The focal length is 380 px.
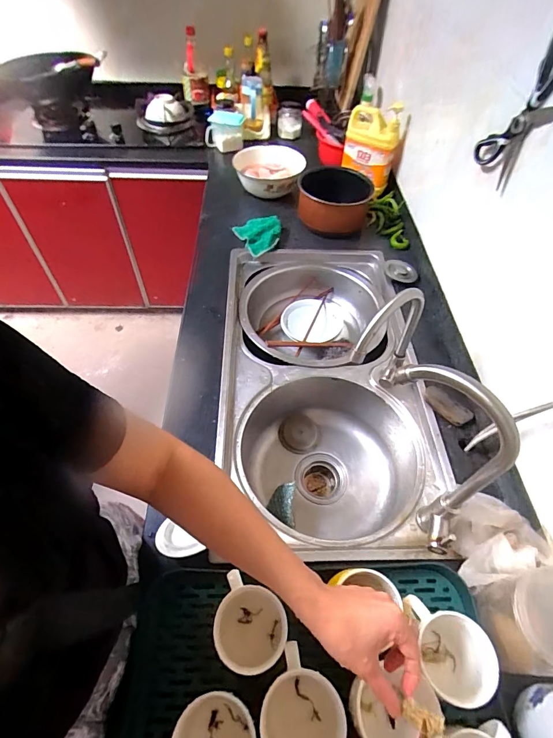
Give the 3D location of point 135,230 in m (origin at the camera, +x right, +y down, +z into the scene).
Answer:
(-0.560, -0.553, 1.501)

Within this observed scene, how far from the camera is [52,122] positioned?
4.409 ft

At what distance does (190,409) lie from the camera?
73.3cm

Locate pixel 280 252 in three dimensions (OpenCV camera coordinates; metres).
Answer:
(0.011, -0.301, 0.970)

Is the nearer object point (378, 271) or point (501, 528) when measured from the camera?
point (501, 528)

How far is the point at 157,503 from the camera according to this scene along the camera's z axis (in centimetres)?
37.8

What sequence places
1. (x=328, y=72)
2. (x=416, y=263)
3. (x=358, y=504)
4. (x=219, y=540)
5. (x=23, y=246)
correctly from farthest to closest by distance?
1. (x=23, y=246)
2. (x=328, y=72)
3. (x=416, y=263)
4. (x=358, y=504)
5. (x=219, y=540)

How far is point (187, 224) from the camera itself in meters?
1.512

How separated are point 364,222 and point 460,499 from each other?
0.820 m

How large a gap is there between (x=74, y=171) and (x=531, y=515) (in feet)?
5.101

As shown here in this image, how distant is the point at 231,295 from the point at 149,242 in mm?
864

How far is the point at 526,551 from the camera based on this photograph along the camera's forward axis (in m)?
0.507

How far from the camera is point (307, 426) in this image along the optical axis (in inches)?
33.02

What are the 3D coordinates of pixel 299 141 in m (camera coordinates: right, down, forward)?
(0.083, -0.823, 1.366)

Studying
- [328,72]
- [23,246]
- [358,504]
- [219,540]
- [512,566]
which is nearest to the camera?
[219,540]

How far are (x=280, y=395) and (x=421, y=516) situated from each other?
0.343 meters

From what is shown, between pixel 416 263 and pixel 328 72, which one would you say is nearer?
pixel 416 263

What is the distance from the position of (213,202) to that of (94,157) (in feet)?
1.315

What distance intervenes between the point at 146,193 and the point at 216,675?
141.7 centimetres

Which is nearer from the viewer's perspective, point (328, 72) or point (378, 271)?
point (378, 271)

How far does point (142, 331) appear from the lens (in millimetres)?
1848

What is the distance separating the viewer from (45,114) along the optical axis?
1332 mm

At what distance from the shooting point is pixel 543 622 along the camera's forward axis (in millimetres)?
411
